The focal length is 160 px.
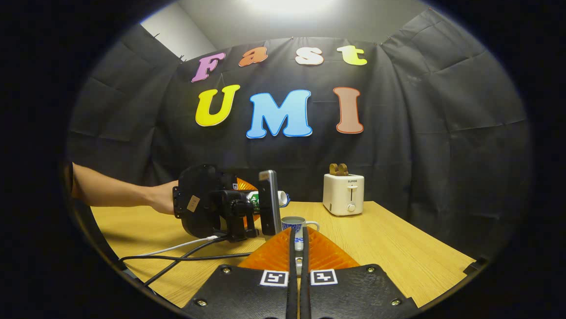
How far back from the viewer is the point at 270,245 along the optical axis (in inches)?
3.93

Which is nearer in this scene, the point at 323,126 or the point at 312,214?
the point at 312,214

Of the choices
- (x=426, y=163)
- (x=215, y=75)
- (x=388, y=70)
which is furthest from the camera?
(x=215, y=75)

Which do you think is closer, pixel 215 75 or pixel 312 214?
pixel 312 214

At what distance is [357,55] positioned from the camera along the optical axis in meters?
0.750

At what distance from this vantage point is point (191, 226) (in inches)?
6.60

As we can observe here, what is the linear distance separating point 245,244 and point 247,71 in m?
1.087

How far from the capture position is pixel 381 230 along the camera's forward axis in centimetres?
32.6

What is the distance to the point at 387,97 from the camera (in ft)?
2.184

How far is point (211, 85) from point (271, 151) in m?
0.725

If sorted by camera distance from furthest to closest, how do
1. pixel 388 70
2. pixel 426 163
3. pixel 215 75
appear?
pixel 215 75
pixel 388 70
pixel 426 163

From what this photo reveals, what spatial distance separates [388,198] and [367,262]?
57.0 centimetres

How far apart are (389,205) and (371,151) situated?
338 mm

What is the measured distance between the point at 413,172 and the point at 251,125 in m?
0.870

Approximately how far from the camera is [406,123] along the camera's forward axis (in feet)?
1.895

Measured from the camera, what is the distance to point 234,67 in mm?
920

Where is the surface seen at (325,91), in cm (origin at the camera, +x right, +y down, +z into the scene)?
(23.2, -43.7, 77.5)

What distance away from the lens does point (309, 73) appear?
0.804 m

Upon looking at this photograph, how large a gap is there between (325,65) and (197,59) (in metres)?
1.214

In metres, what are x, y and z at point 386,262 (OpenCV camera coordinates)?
(0.188, 0.219, 0.179)

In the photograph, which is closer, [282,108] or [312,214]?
[312,214]

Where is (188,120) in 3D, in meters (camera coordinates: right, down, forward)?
(-0.648, -0.303, 0.890)

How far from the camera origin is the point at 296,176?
793mm
